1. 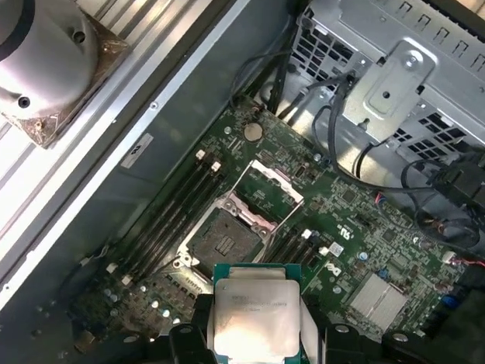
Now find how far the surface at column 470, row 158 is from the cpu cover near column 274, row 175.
17.5 cm
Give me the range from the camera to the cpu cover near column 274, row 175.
32.7 cm
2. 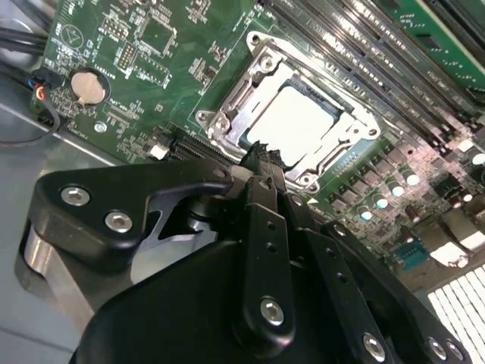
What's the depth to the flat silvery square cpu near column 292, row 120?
18.2 cm
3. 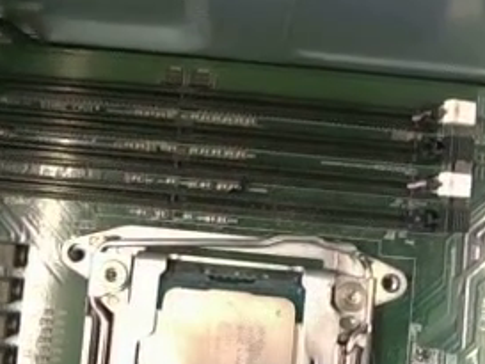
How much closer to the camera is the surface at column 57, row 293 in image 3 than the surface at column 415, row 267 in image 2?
3.6 cm
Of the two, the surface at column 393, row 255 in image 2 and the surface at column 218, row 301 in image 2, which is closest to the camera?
The surface at column 218, row 301 in image 2
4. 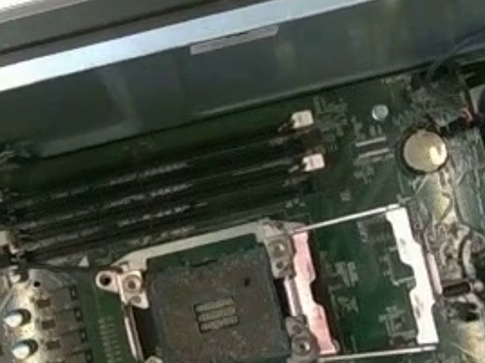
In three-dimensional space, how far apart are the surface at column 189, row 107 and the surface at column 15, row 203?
9.4 cm
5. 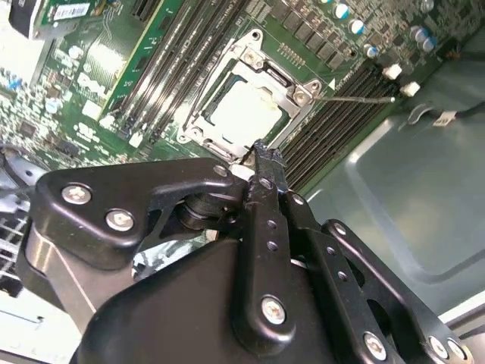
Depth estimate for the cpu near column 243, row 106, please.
22.0 cm
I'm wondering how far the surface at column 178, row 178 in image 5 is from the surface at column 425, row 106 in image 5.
19.3 cm
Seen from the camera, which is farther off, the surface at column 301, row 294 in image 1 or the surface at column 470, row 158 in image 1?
The surface at column 470, row 158 in image 1
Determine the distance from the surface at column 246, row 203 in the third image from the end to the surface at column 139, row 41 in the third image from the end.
5.9 cm
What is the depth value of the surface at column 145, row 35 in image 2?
16.5 cm
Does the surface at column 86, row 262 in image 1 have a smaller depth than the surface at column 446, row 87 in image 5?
No
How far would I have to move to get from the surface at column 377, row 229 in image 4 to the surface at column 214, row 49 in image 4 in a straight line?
14.0 cm
